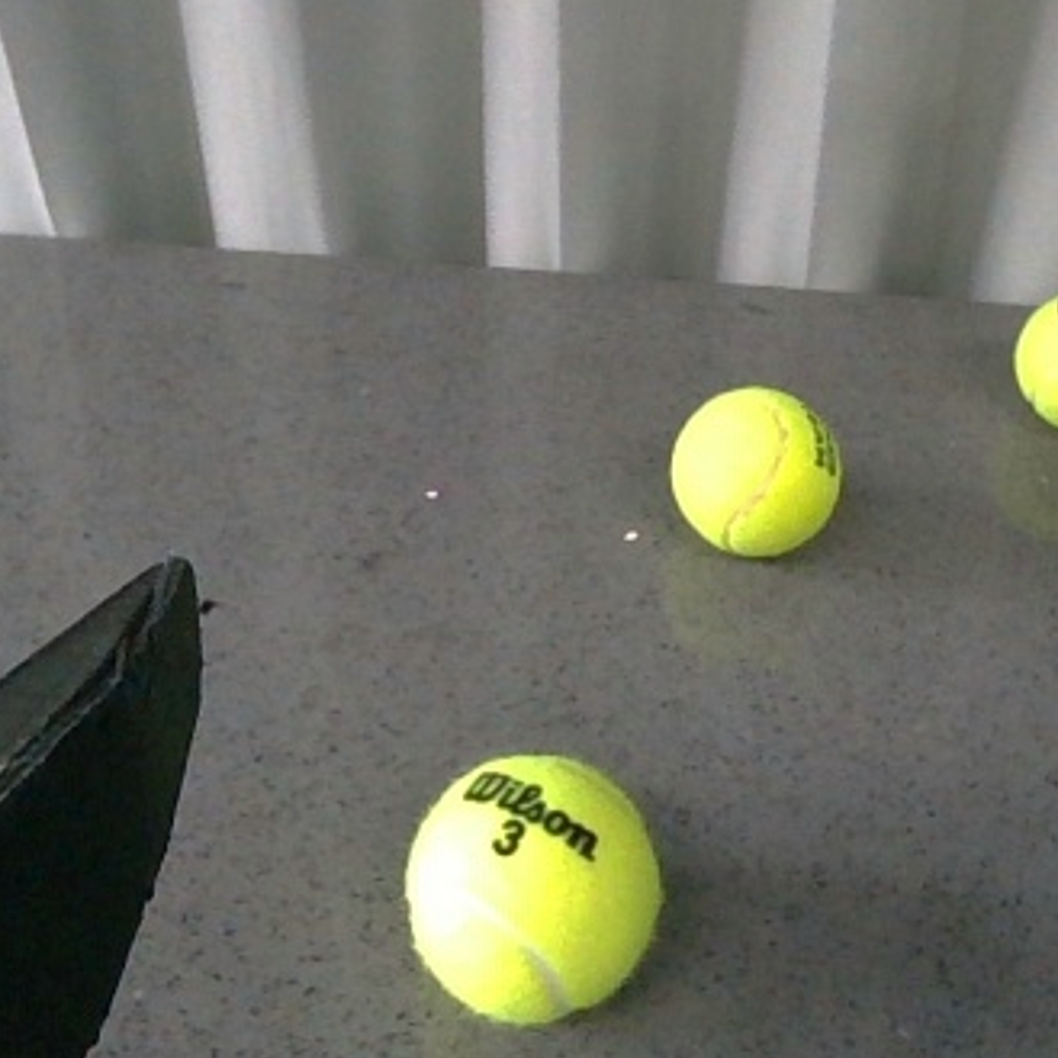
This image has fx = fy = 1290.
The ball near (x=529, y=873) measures 6.7 centimeters across.
